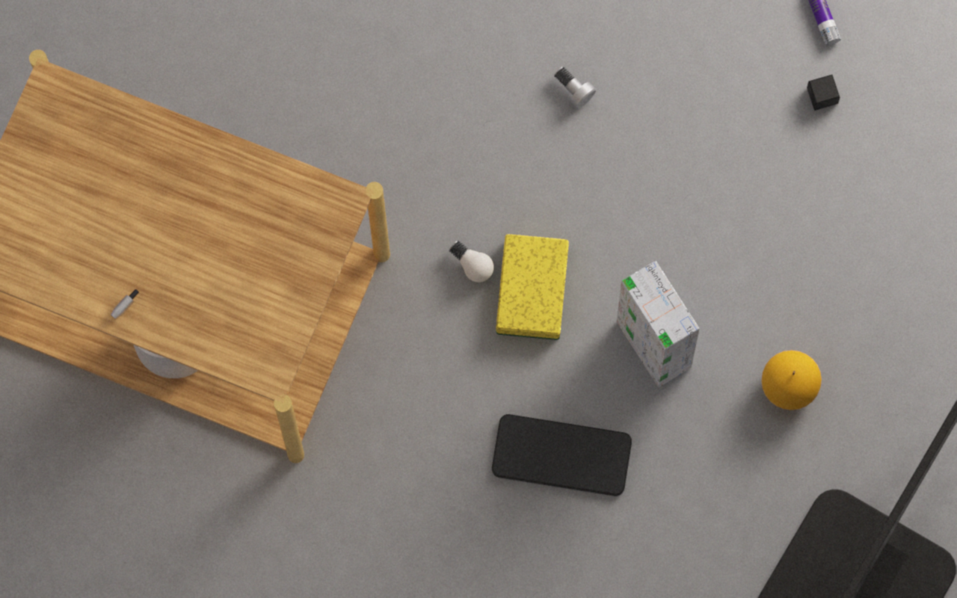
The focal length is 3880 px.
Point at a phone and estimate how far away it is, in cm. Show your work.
Location: (561, 454)
Edge pixels: (496, 444), (627, 465)
Apparent size = √((627 − 496)² + (465 − 444)²) = 133 px
True size ≈ 14.3 cm
Depth = focal length × true size ÷ apparent size = 3880 × 14.3 ÷ 133 = 417.2 cm
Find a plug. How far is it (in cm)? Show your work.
Location: (123, 305)
Edge pixels: (112, 317), (137, 290)
Apparent size = √((137 − 112)² + (317 − 290)²) = 37 px
True size ≈ 3.7 cm
Depth = focal length × true size ÷ apparent size = 3880 × 3.7 ÷ 37 = 388.0 cm
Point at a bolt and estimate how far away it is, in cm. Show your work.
Location: (575, 87)
Edge pixels: (557, 70), (588, 100)
Apparent size = √((588 − 557)² + (100 − 70)²) = 43 px
True size ≈ 5.0 cm
Depth = focal length × true size ÷ apparent size = 3880 × 5.0 ÷ 43 = 451.2 cm
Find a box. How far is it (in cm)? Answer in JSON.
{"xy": [657, 324], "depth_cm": 402.0}
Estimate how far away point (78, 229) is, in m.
3.967
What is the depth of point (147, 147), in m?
3.987
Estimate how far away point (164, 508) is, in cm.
416.2
